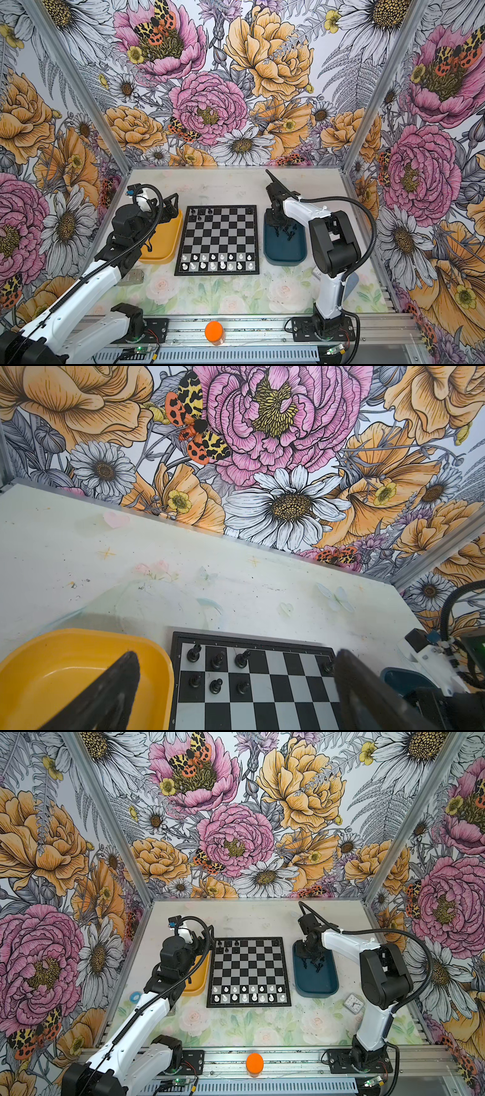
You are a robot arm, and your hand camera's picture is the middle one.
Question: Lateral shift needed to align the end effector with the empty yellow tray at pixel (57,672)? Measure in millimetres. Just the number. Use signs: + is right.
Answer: -213

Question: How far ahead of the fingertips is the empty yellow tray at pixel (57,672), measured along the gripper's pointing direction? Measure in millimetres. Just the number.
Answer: 103

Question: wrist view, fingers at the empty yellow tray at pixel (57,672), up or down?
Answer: down

